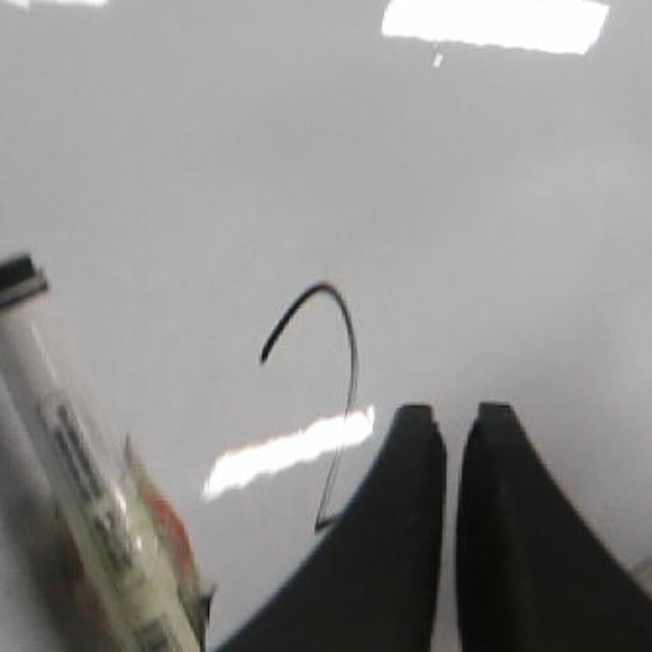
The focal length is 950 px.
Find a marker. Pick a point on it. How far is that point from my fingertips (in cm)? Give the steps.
Where the fingertips would meet: pixel (455, 474), depth ≈ 11.6 cm
Marker: pixel (97, 482), depth ≈ 21.5 cm
Forward = object depth − fingertip depth = 21.5 − 11.6 = 9.9 cm
Right of the fingertips ≈ -8.0 cm
Down from the fingertips ≈ 2.9 cm
Distance = √(forward² + right² + down²) = √(9.9² + (-8.0)² + 2.9²) = 13.1 cm
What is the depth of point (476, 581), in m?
0.097
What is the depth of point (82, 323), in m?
0.241
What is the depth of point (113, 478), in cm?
21.9
